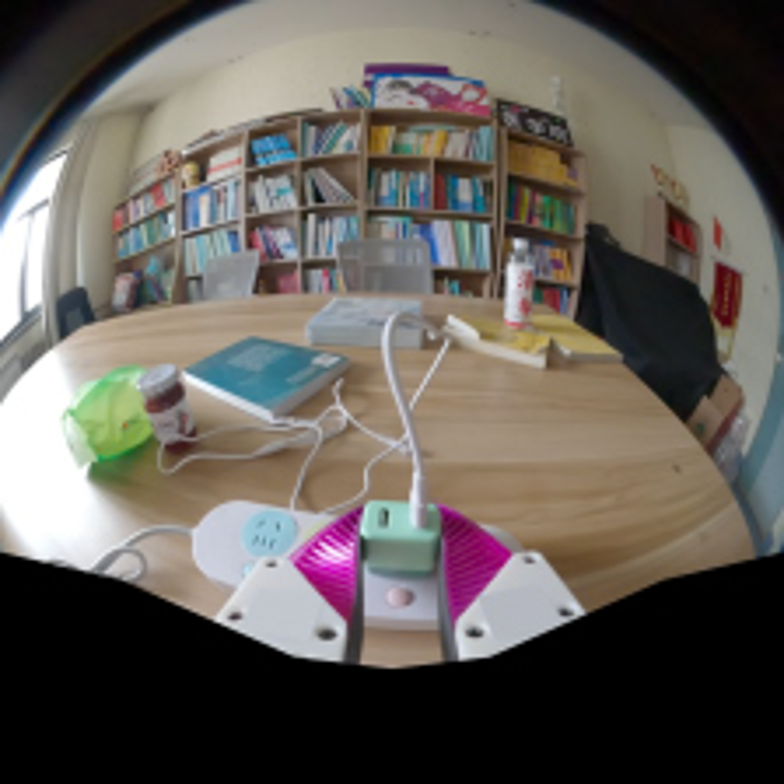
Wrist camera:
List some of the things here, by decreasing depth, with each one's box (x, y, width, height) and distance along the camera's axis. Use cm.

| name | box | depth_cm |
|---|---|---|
| gray chair | [203, 252, 56, 49] | 166.3 |
| wooden bookshelf | [172, 108, 416, 210] | 156.6 |
| wooden bookshelf | [494, 126, 94, 192] | 140.0 |
| gray chair | [336, 238, 98, 56] | 134.3 |
| plastic drink bottle | [504, 238, 32, 91] | 56.7 |
| open yellow book | [444, 315, 179, 53] | 56.1 |
| teal book | [182, 336, 168, 84] | 40.3 |
| glass jar | [136, 364, 60, 88] | 25.0 |

